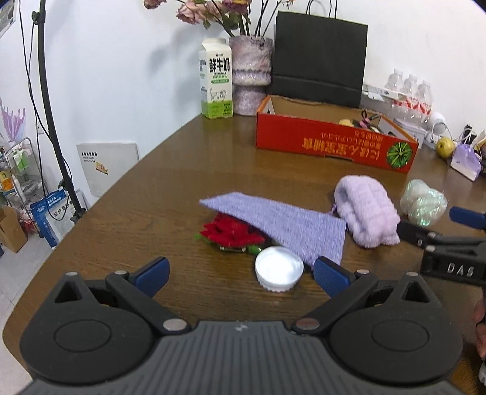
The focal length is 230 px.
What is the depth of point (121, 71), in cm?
69.4
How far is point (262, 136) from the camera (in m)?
0.401
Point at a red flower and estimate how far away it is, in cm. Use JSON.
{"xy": [231, 232], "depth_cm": 18.8}
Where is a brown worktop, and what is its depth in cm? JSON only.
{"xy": [158, 194], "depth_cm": 29.2}
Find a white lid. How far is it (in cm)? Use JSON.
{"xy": [278, 269], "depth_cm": 17.7}
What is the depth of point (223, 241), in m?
0.185
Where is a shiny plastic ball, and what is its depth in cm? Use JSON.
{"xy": [424, 202], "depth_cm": 21.5}
